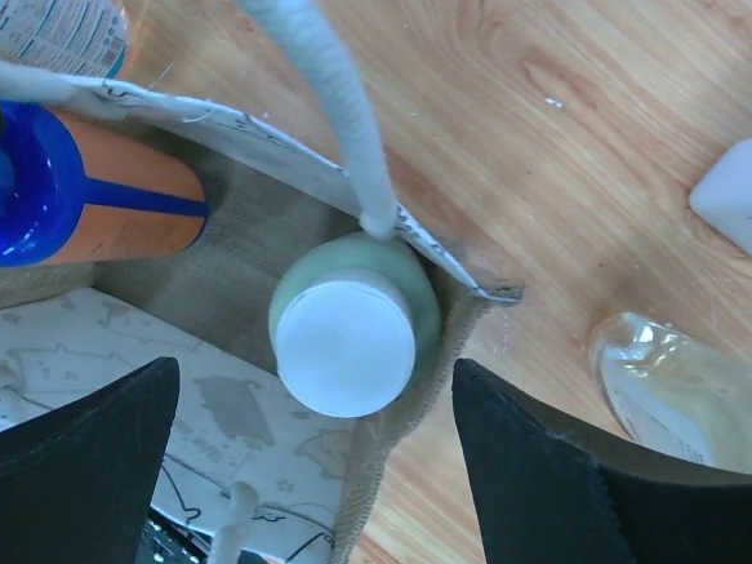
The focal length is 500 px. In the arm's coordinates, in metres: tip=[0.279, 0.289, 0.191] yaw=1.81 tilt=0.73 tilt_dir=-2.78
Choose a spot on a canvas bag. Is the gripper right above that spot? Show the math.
Canvas bag: pixel (271, 186)
Where the gripper would land: (321, 357)
Error right in the picture ≈ -0.051 m
Error up in the picture ≈ 0.068 m
Picture right, in the arm's axes = (cos(yaw), sin(yaw)) = (cos(1.81), sin(1.81)) = (-0.237, 0.972)
Picture up, in the arm's axes = (-sin(yaw), cos(yaw)) = (-0.972, -0.237)
Move = error right * picture right + error up * picture up = -0.051 * (-0.237, 0.972) + 0.068 * (-0.972, -0.237) = (-0.054, -0.066) m
Target = tip + move = (0.279, 0.289) + (-0.054, -0.066) = (0.225, 0.223) m
Length of the move = sqrt((-0.054)^2 + (-0.066)^2) = 0.085 m
Lined up (within 0.02 m)? 0.085 >= 0.02, so no
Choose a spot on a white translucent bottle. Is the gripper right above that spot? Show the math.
White translucent bottle: pixel (679, 395)
Where the gripper would land: (321, 357)
Error right in the picture ≈ 0.148 m
Error up in the picture ≈ -0.029 m
Picture right, in the arm's axes = (cos(yaw), sin(yaw)) = (cos(1.81), sin(1.81)) = (-0.237, 0.972)
Picture up, in the arm's axes = (-sin(yaw), cos(yaw)) = (-0.972, -0.237)
Move = error right * picture right + error up * picture up = 0.148 * (-0.237, 0.972) + (-0.029) * (-0.972, -0.237) = (-0.007, 0.151) m
Target = tip + move = (0.279, 0.289) + (-0.007, 0.151) = (0.272, 0.440) m
Length of the move = sqrt((-0.007)^2 + 0.151^2) = 0.151 m
Lined up (within 0.02 m)? 0.151 >= 0.02, so no
